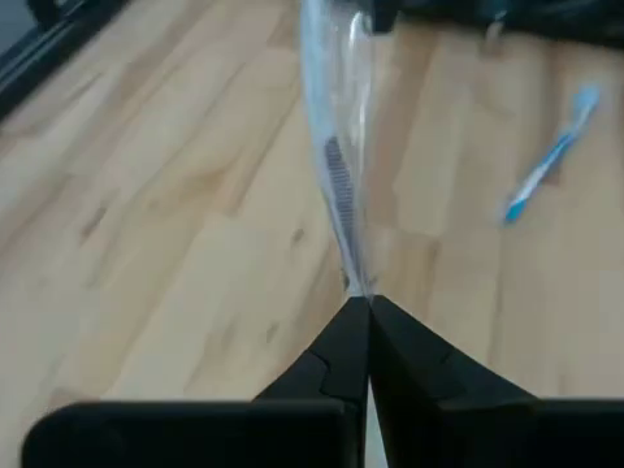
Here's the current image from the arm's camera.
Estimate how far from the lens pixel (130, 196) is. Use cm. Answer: 34.1 centimeters.
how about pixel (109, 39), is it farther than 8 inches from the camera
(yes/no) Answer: Yes.
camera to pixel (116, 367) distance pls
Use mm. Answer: 266 millimeters.
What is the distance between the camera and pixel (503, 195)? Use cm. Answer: 33.3 centimeters.
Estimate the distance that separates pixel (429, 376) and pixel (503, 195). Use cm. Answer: 30.7 centimeters.
